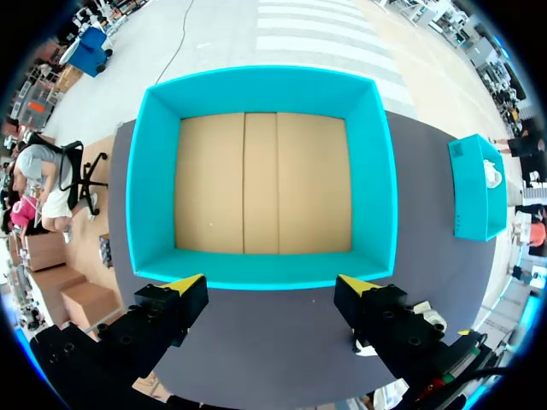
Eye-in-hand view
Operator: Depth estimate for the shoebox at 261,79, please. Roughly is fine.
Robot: It's 22 centimetres away.
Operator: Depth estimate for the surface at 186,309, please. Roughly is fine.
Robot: It's 8 centimetres away.
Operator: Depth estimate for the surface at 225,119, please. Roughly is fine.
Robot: It's 33 centimetres away.
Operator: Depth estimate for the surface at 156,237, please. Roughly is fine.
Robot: It's 26 centimetres away.
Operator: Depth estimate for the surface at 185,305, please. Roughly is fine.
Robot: It's 8 centimetres away.
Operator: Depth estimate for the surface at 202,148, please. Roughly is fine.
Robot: It's 33 centimetres away.
